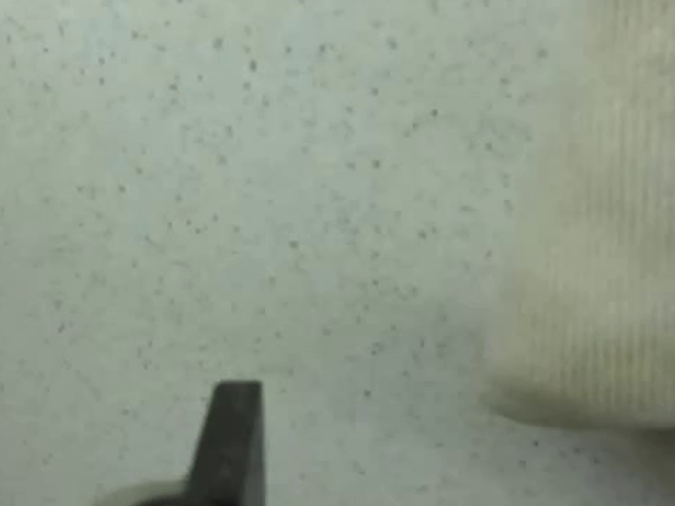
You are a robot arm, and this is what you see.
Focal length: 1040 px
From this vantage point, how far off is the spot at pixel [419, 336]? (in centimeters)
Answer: 24.9
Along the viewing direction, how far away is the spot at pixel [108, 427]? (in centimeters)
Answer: 33.0
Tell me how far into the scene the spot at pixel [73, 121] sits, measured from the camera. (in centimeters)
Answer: 27.4
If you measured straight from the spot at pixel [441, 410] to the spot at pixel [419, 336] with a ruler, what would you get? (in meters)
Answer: 0.021
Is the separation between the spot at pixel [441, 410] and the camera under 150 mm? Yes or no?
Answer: no
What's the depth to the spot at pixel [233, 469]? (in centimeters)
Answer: 12.7
